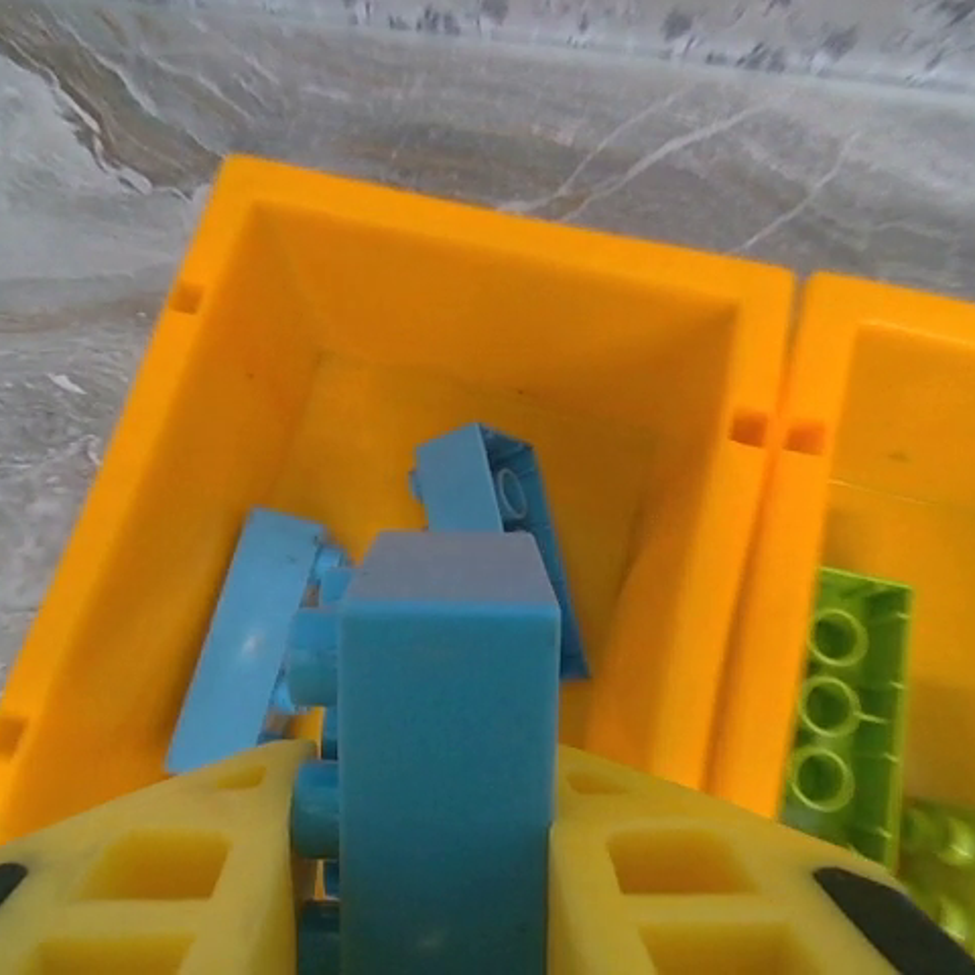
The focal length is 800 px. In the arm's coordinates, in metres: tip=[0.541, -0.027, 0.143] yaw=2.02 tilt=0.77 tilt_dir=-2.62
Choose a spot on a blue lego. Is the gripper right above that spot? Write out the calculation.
Blue lego: at (447, 734)
Where the gripper would land: (417, 788)
Offset right in the image ≈ 0.004 m
Offset up in the image ≈ 0.005 m
Image right, in the arm's axes = (cos(yaw), sin(yaw)) = (cos(2.02), sin(2.02)) = (-0.434, 0.901)
Image up, in the arm's axes = (-sin(yaw), cos(yaw)) = (-0.901, -0.434)
Move = offset right × image right + offset up × image up = 0.004 × (-0.434, 0.901) + 0.005 × (-0.901, -0.434) = (-0.006, 0.001) m
Goal = tip + move = (0.541, -0.027) + (-0.006, 0.001) = (0.535, -0.026) m
Length of the move = √((-0.006)² + 0.001²) = 0.006 m
Lined up (within 0.02 m)? 0.006 < 0.02, so yes
